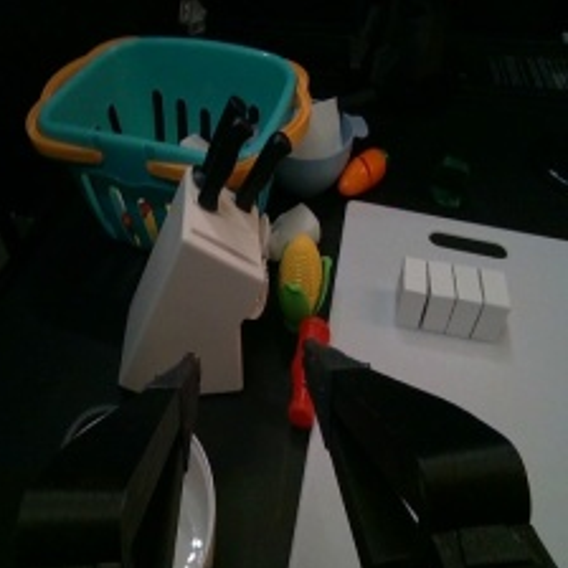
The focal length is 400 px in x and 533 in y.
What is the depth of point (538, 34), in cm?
75.6
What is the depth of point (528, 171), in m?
0.520
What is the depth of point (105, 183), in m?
0.385
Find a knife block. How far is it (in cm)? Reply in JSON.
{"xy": [204, 275], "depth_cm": 27.4}
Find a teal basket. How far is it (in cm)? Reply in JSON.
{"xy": [120, 112], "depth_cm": 48.6}
